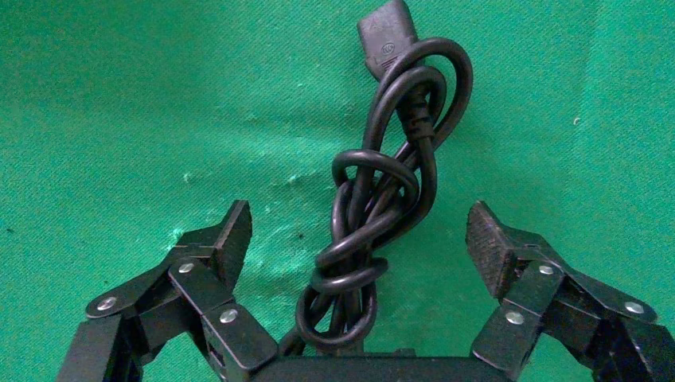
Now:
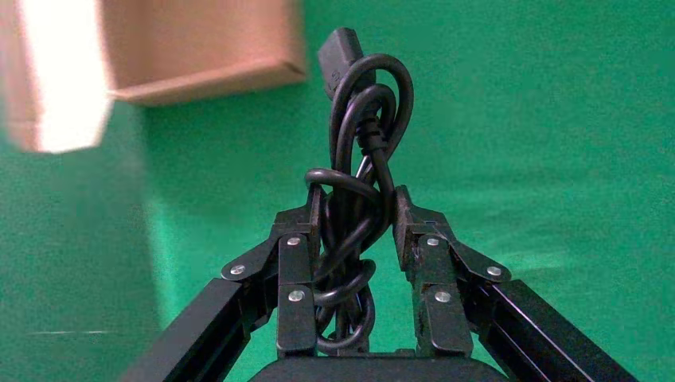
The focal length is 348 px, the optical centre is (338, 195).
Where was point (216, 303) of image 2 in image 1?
on the gripper
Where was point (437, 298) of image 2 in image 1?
on the gripper
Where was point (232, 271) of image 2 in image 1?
on the gripper
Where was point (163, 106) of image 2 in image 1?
out of view
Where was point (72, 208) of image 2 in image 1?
out of view
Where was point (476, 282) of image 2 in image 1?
on the gripper
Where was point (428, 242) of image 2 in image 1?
on the gripper
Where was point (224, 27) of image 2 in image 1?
out of view
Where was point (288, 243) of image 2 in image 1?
on the gripper
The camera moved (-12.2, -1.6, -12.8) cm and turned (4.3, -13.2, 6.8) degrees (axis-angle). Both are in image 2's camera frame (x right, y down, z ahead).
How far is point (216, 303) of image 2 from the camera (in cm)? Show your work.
Match in image 1: it moves with the camera, so can't triangulate
Estimated depth ≈ 9.3 cm
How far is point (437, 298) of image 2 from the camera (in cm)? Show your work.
Match in image 1: it moves with the camera, so can't triangulate
Estimated depth ≈ 9.3 cm
